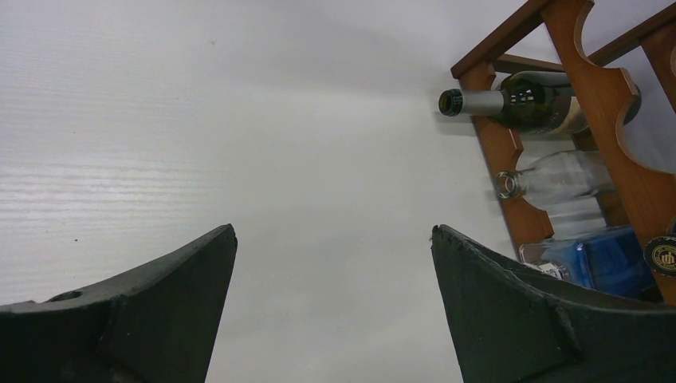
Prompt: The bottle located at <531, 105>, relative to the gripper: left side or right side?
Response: right

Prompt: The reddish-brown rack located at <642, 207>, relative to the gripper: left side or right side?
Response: right

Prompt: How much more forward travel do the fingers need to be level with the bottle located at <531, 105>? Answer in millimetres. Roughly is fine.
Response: 237

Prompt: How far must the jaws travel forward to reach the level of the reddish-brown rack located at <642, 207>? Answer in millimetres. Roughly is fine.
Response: 84

